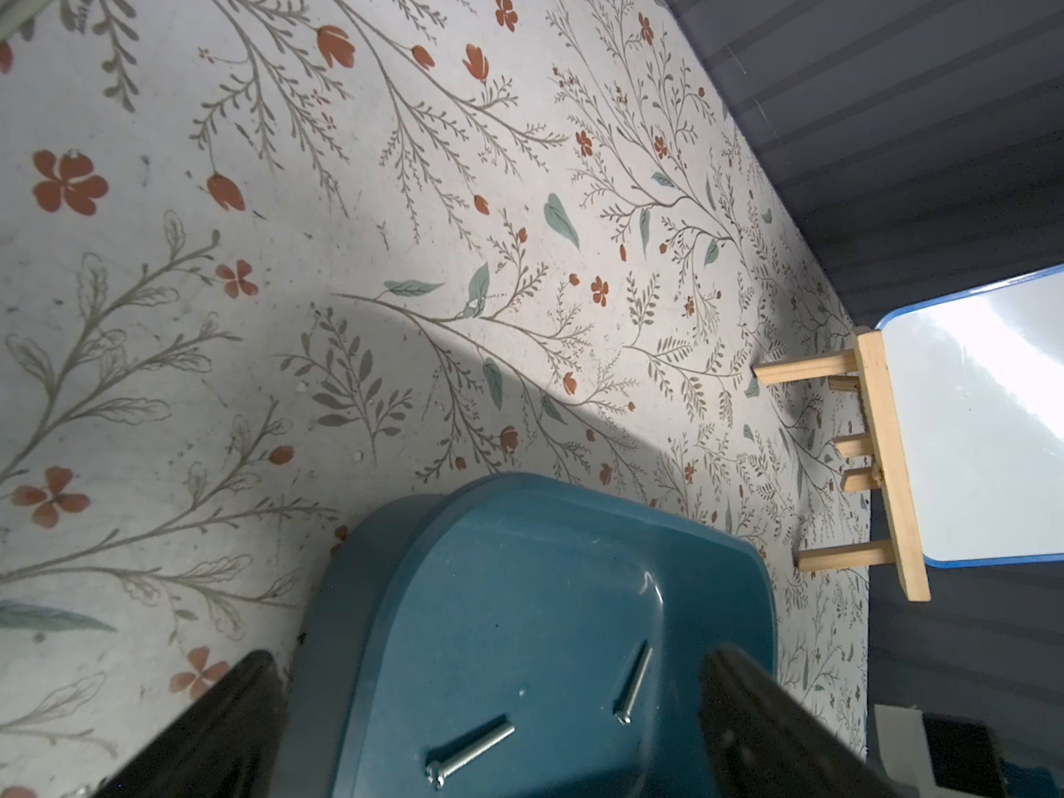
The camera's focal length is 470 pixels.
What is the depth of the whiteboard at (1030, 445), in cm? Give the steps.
Actual size ≈ 20.4 cm
Opposite edges: (1019, 278), (1038, 560)
Apparent size = √((1038 − 1019)² + (560 − 278)²) = 283 px
Depth = focal length × actual size / apparent size = 470 × 20.4 / 283 = 33.9 cm
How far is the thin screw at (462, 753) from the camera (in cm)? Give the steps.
Actual size ≈ 3.7 cm
Opposite edges: (429, 780), (504, 721)
Apparent size = √((504 − 429)² + (780 − 721)²) = 95 px
Depth = focal length × actual size / apparent size = 470 × 3.7 / 95 = 18.3 cm
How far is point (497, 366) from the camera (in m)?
0.221
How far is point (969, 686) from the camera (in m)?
0.539
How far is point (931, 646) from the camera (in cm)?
56.8
